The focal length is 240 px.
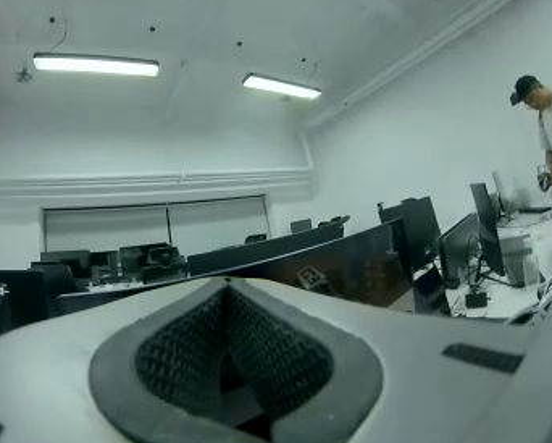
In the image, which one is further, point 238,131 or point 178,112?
point 238,131

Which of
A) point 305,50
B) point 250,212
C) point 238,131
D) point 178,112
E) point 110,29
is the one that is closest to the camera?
point 110,29

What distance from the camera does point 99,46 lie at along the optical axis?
1731mm

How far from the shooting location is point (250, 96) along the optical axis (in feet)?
11.656

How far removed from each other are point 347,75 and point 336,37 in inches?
40.56

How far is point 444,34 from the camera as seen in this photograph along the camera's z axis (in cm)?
226.9

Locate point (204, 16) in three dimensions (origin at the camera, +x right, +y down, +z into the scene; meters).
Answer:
(-0.693, -2.117, 1.884)

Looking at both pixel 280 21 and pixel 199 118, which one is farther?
pixel 199 118

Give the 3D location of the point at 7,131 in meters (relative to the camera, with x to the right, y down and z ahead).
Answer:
(-3.503, -0.962, 1.873)

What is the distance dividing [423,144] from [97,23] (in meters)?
4.289

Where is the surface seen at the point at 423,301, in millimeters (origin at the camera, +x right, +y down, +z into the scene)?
(501, 286, 807)

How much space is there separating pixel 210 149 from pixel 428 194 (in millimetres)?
3284

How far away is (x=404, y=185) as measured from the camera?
11.427 feet

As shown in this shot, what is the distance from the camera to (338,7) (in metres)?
2.187

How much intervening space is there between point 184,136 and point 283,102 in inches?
78.66

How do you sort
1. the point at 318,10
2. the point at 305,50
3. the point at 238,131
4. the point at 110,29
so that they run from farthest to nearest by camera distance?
the point at 238,131 > the point at 305,50 > the point at 318,10 > the point at 110,29

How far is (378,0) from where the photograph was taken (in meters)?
2.047

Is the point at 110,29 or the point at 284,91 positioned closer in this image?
the point at 110,29

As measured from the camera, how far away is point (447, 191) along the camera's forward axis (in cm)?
303.8

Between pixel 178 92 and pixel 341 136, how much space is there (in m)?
2.836

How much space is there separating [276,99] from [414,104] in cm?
220.3

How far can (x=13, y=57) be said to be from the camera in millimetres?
1237

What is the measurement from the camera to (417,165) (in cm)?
328.5
